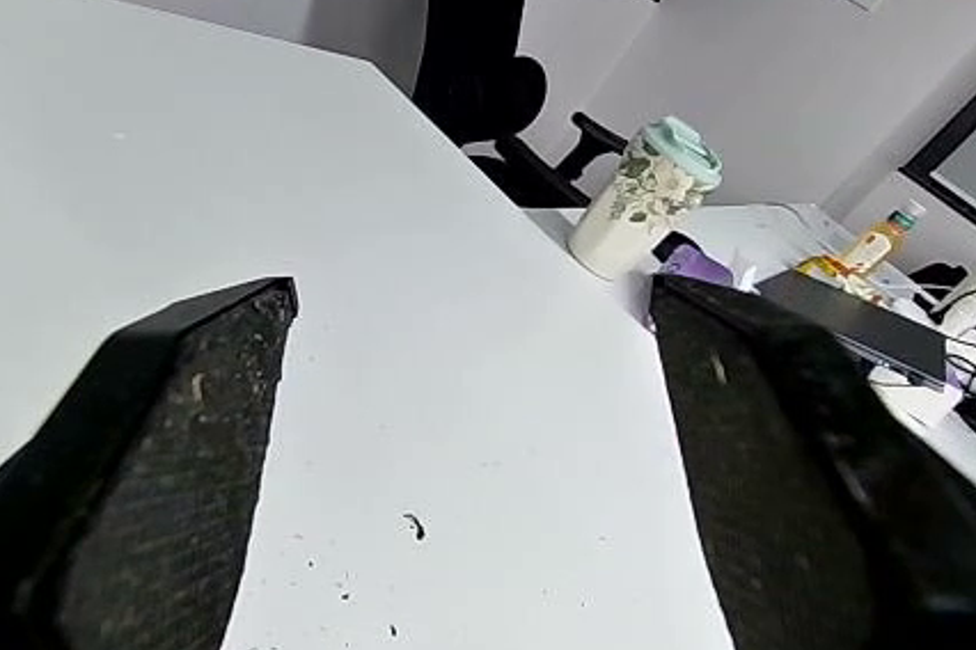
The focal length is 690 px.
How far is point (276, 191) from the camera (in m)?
0.46
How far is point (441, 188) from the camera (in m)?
0.62
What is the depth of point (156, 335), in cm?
7.2
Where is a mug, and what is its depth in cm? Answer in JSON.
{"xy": [651, 193], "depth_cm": 61.5}
